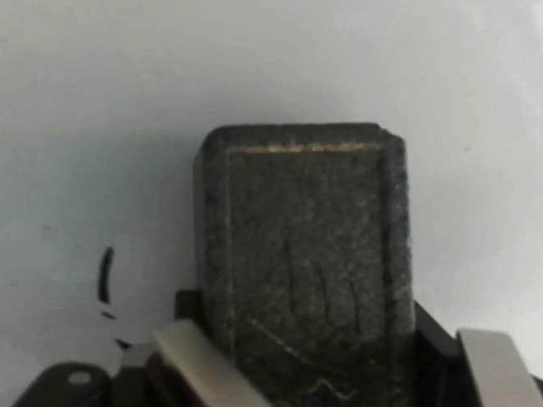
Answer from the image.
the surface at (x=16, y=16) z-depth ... 167 millimetres
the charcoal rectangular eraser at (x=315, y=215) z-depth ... 143 millimetres
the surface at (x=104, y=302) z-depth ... 164 millimetres
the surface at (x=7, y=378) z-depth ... 156 millimetres
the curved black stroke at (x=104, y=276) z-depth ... 164 millimetres
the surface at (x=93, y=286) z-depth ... 163 millimetres
